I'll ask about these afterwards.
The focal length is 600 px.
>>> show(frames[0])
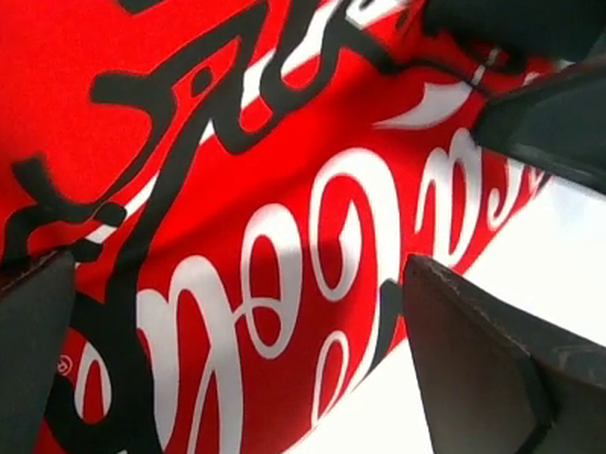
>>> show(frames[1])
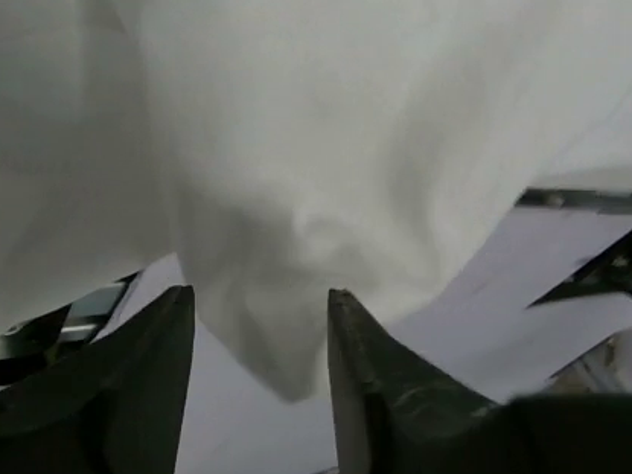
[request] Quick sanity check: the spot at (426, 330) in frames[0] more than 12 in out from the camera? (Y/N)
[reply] N
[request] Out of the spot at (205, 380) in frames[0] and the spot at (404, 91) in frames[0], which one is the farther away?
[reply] the spot at (404, 91) in frames[0]
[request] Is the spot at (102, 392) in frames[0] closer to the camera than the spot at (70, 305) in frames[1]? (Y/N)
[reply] Y
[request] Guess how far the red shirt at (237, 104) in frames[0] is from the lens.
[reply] around 6.1 in
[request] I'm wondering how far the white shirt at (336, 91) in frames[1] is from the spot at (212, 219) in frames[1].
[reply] around 1.9 in
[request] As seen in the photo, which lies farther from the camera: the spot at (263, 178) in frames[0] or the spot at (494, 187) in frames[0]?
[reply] the spot at (494, 187) in frames[0]
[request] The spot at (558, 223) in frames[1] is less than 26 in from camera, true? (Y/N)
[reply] Y
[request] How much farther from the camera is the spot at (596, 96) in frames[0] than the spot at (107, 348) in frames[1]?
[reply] 1.5 in
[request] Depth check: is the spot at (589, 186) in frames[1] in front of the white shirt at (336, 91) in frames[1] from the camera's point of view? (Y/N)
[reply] N
